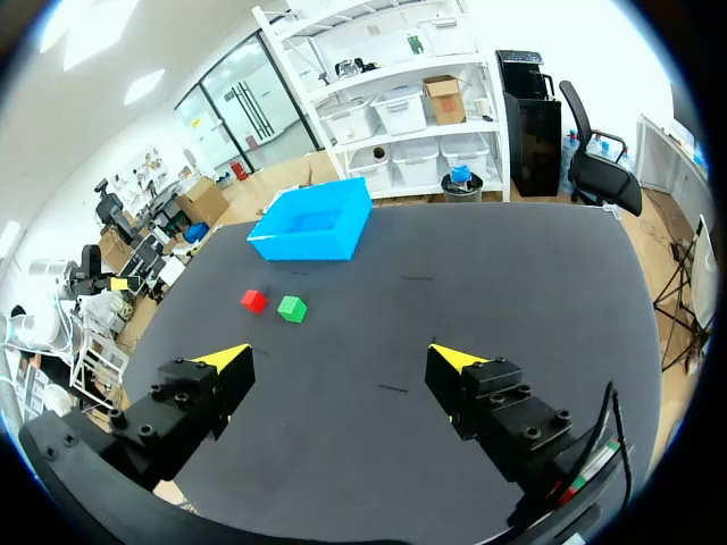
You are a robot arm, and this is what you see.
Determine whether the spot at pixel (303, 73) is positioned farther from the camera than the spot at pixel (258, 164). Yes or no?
no

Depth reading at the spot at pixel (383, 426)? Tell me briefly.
Maybe 21.9cm.

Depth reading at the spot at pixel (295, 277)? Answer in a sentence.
I'd say 44.1cm.

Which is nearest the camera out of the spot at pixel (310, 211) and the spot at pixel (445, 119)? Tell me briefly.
The spot at pixel (310, 211), it seems.

